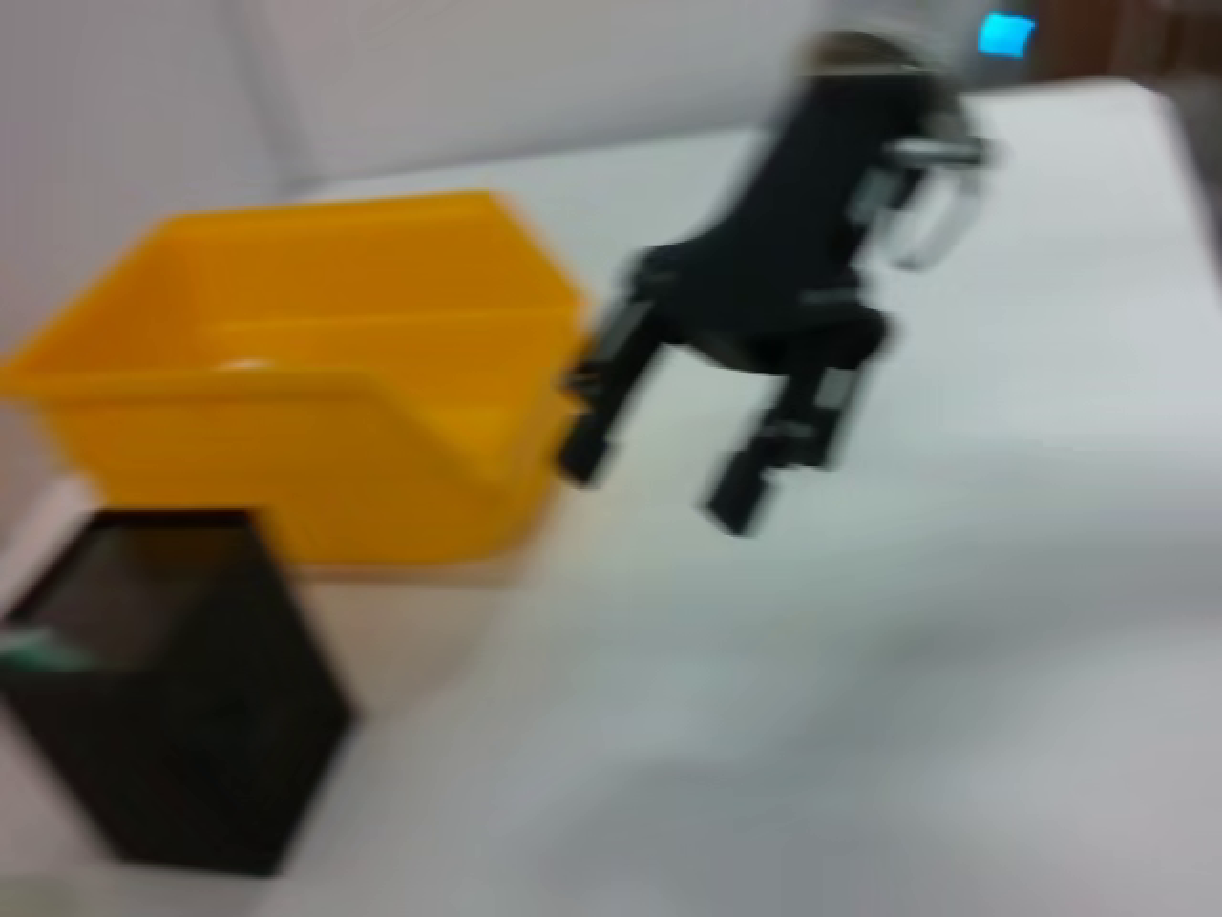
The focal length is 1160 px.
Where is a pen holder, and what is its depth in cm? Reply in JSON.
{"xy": [174, 709], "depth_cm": 36.0}
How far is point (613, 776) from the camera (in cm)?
40.9
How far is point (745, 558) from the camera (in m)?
0.479
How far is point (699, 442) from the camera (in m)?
0.545
